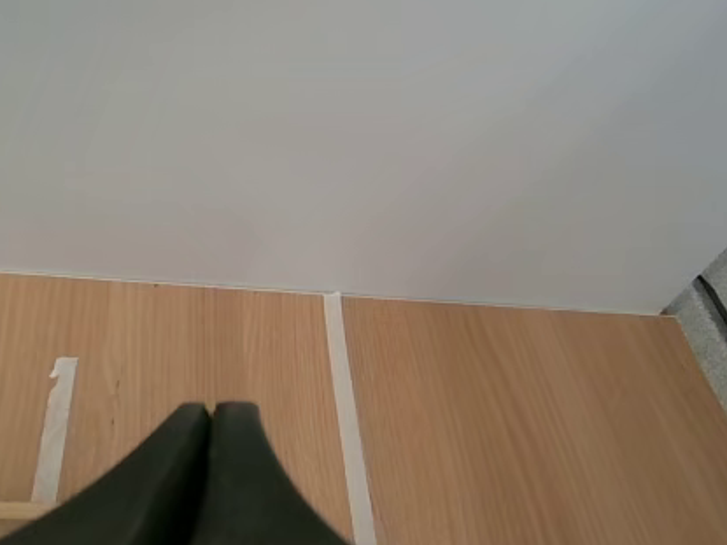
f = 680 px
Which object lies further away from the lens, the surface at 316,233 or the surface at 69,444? The surface at 316,233
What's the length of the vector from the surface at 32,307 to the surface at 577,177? 13.2 inches
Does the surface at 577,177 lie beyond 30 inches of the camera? Nope
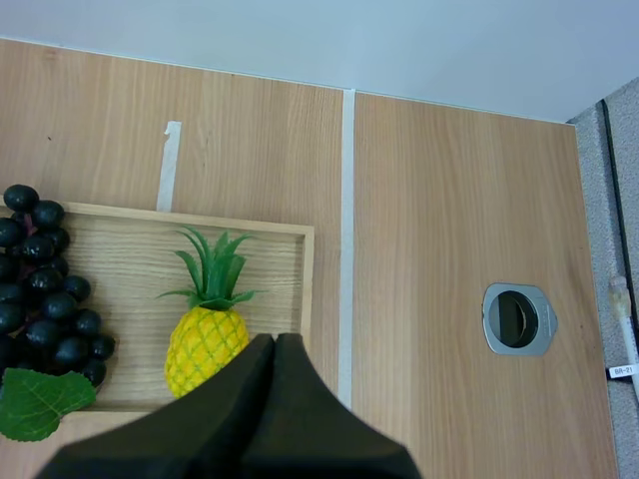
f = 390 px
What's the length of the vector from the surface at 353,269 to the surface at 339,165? 4.1 inches
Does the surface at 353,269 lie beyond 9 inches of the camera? Yep
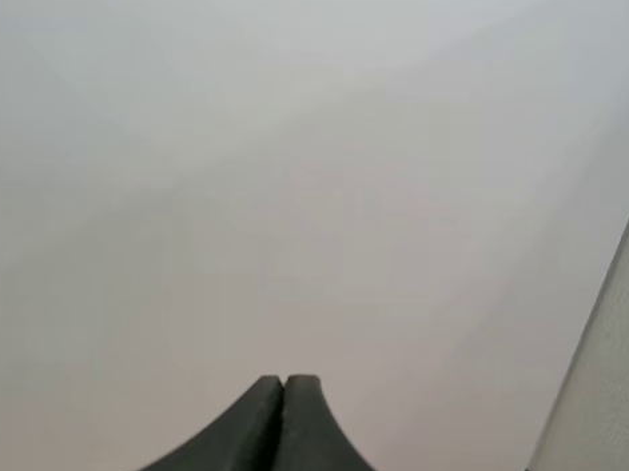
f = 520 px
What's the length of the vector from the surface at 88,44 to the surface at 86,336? 9.2 inches
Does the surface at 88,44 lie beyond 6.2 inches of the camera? Yep
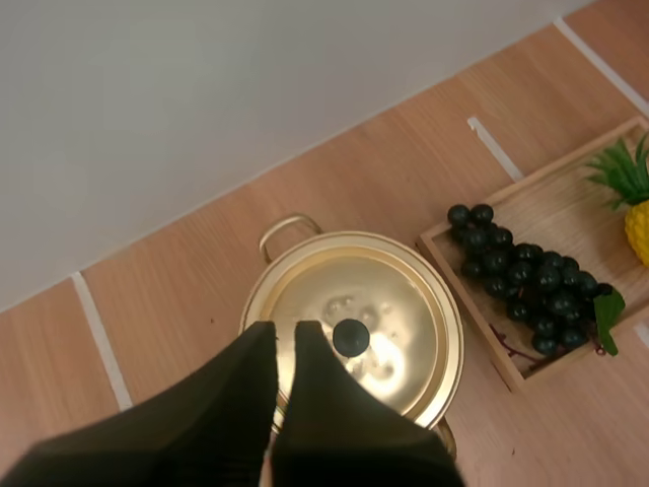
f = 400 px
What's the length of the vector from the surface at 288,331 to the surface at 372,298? 2.8 inches
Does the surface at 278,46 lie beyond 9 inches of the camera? Yep
